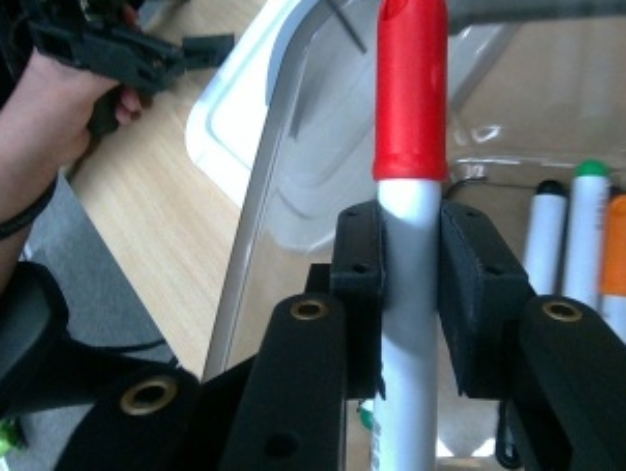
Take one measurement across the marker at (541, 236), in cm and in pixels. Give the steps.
Physical size ≈ 1.6 cm
Opposite edges: (527, 234), (561, 239)
Apparent size = √((561 - 527)² + (239 - 234)²) = 34 px
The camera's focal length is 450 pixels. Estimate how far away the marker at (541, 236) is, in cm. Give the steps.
Depth = focal length · physical size / apparent size = 450 · 1.6 / 34 = 21.2 cm
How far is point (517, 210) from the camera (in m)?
0.24
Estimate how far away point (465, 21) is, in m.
0.16
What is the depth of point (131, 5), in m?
0.35
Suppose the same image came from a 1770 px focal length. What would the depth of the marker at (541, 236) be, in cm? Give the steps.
Depth = focal length · physical size / apparent size = 1770 · 1.6 / 34 = 83.3 cm
